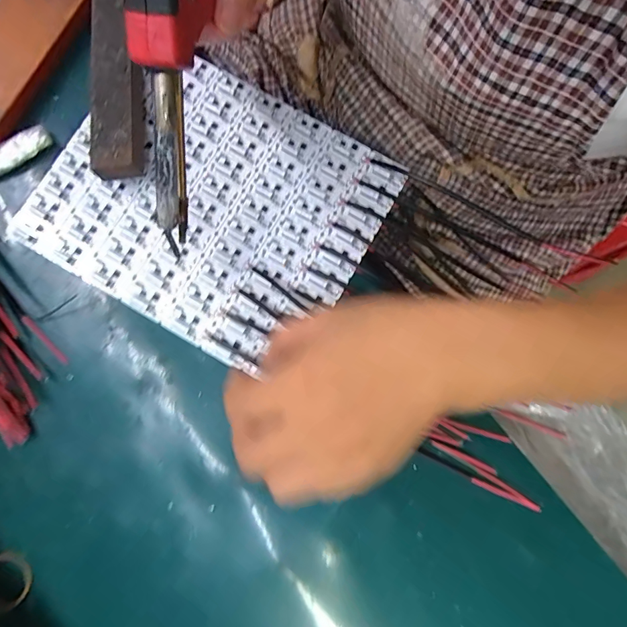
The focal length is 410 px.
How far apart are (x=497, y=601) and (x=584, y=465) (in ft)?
0.73

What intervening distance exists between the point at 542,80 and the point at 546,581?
1.031ft

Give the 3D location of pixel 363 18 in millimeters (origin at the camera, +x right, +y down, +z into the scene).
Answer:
(33, -200, 277)

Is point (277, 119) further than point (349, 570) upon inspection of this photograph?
Yes

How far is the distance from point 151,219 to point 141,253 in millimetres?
27

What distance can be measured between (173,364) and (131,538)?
0.393 ft

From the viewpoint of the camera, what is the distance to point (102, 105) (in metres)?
0.29

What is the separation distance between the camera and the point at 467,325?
20.0 centimetres

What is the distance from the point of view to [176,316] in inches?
11.91

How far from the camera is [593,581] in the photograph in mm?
288

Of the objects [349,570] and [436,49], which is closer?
[436,49]

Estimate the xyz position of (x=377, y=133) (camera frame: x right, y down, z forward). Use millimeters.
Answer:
(55, -154, 350)

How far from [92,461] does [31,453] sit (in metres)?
0.04

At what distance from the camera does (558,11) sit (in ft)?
0.60

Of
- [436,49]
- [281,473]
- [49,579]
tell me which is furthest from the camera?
[49,579]

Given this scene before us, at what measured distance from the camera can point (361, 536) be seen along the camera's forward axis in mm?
287

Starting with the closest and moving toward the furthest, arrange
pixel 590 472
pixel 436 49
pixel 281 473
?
pixel 281 473 < pixel 436 49 < pixel 590 472

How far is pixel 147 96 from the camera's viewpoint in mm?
325

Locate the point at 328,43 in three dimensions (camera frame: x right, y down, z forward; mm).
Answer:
(14, -243, 367)

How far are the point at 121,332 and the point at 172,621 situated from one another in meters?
0.20

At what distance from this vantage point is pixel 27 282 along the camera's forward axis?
303 millimetres

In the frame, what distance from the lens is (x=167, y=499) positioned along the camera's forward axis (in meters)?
0.29

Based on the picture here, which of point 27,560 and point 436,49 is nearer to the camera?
point 436,49
